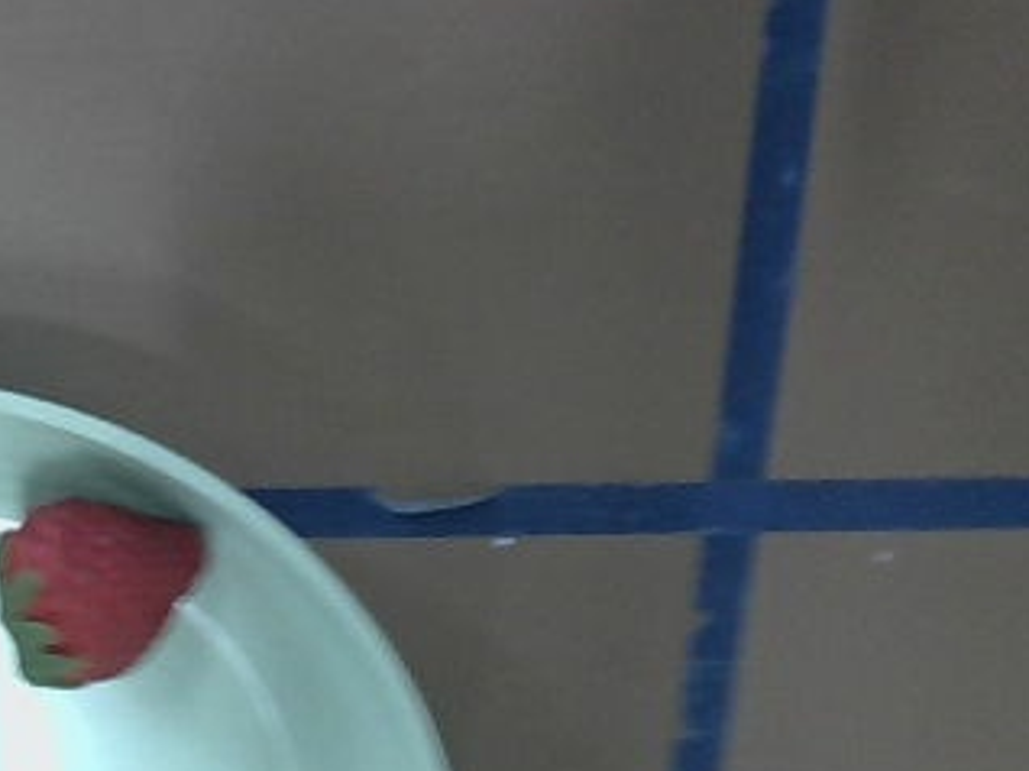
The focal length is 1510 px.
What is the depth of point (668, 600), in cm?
27.5
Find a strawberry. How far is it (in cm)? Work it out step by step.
Pixel: (95, 575)
Opposite edges: (1, 592), (186, 592)
Span in the image = 186 − 1 = 185 px
True span ≈ 3.0 cm
Depth = focal length × true span / span in the image = 1510 × 3.0 / 185 = 24.5 cm
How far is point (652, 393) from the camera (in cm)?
26.0
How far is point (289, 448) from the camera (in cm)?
26.4
